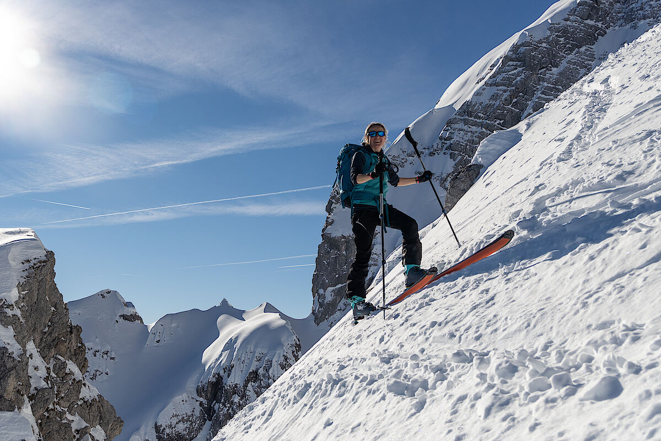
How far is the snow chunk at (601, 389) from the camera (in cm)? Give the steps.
Endpoints: (579, 398), (622, 388)
Real size ≈ 22.8 cm
Size in the image = √((622 - 579)² + (398 - 388)²) = 44 px
Focal length ≈ 400 px
Distance from the camera = focal length × real size / size in the image = 400 × 22.8 / 44 = 207.3 cm
